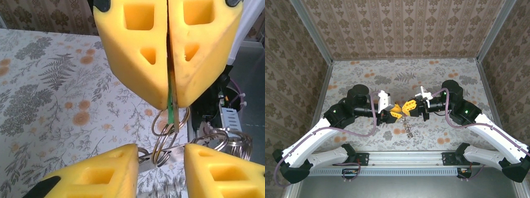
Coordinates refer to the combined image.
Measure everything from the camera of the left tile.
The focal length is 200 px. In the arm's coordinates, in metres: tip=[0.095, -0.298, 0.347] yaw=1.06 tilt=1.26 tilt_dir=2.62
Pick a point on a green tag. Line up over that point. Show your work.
Green tag: pixel (170, 105)
Going straight down, the gripper lands at: (162, 152)
Error right in the picture ≈ 0.002 m
Error up in the picture ≈ 0.001 m
Picture right, in the arm's axes = (cos(yaw), sin(yaw)) = (cos(1.06), sin(1.06)) = (0.489, 0.872)
Picture up, in the arm's axes = (-sin(yaw), cos(yaw)) = (-0.872, 0.489)
Move = error right * picture right + error up * picture up = 0.002 * (0.489, 0.872) + 0.001 * (-0.872, 0.489) = (0.000, 0.002) m
Goal = tip + move = (0.095, -0.298) + (0.000, 0.002) = (0.095, -0.296) m
Length of the move = sqrt(0.000^2 + 0.002^2) = 0.002 m
Lined up before moving (within 0.02 m)? 0.002 < 0.02, so yes
